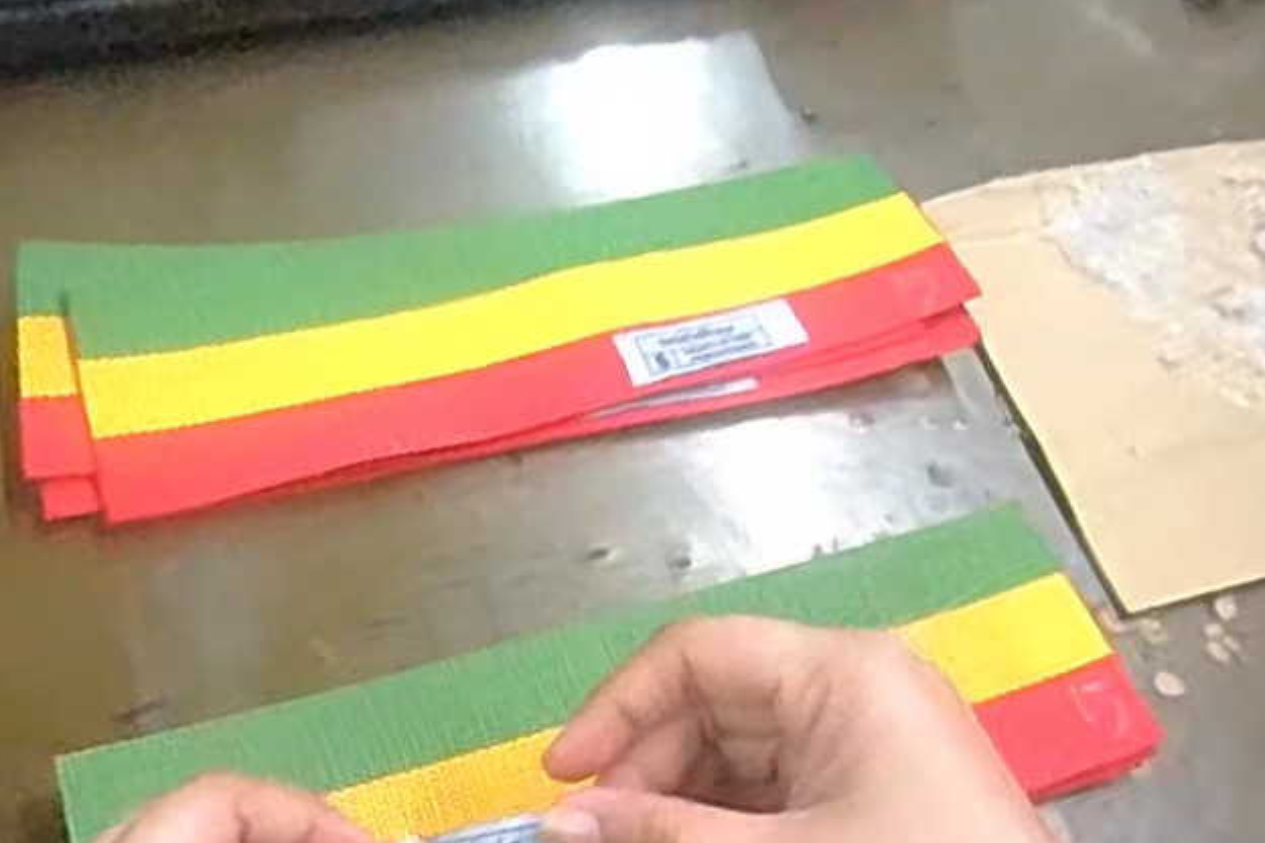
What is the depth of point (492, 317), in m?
0.393
